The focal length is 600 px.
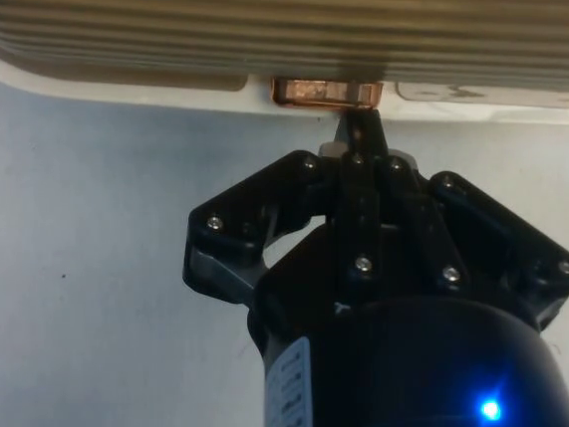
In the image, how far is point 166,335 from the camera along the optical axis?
443 millimetres

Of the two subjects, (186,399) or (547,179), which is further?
(186,399)

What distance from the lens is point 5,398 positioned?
0.454 meters

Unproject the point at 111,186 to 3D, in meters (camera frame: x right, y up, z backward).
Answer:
(-0.118, 0.018, -0.411)

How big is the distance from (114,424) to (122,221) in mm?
163

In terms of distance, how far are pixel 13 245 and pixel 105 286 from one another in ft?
0.222

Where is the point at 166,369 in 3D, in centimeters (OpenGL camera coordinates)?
(-8.8, -11.7, -45.0)

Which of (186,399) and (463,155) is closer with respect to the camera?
(463,155)

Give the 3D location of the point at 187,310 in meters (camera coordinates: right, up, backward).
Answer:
(-0.070, -0.070, -0.437)

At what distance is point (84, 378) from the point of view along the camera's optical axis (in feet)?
1.480

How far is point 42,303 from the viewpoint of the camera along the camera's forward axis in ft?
1.422

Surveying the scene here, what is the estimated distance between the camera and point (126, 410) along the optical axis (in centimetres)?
45.9

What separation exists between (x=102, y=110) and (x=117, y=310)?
0.142 metres

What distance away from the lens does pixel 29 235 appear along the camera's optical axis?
16.52 inches

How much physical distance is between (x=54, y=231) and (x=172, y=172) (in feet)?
0.305

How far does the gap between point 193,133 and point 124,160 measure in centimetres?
5.1

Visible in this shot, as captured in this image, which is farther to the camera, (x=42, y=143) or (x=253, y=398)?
(x=253, y=398)

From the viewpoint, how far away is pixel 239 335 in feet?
1.455

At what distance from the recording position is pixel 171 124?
0.400 metres

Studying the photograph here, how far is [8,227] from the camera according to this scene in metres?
0.418

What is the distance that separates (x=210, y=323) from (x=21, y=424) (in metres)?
0.168
